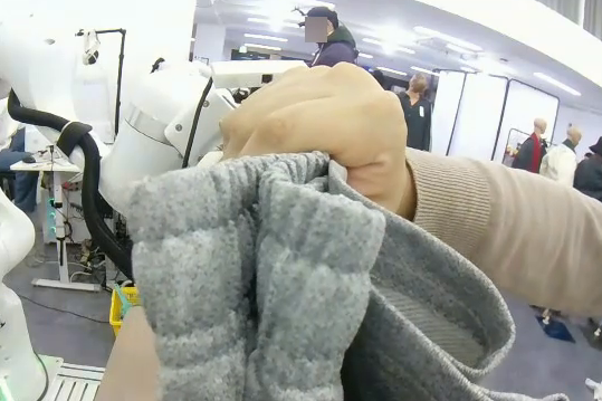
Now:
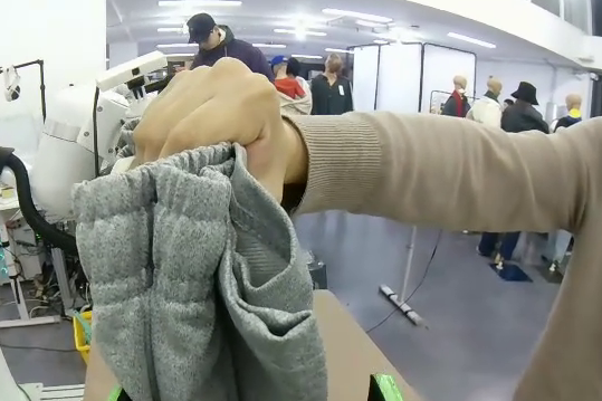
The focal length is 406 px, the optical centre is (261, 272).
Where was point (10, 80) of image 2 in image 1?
[90, 44]
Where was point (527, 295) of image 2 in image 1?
[567, 355]
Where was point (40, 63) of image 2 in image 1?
[123, 32]
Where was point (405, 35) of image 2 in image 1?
[493, 67]
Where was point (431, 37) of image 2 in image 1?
[518, 74]
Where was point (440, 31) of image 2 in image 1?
[528, 70]
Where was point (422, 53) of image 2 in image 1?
[507, 88]
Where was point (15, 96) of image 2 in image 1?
[92, 61]
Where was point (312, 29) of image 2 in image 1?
[401, 45]
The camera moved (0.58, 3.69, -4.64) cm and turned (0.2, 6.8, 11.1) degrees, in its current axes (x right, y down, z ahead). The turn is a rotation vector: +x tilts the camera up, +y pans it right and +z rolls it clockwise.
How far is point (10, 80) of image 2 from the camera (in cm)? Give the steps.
In image 1: (90, 44)
Lens distortion: too large to triangulate
Depth by eye ≈ 190.5 cm
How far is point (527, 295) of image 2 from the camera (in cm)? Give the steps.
In image 1: (567, 355)
Lens distortion: too large to triangulate
Depth by eye ≈ 265.9 cm
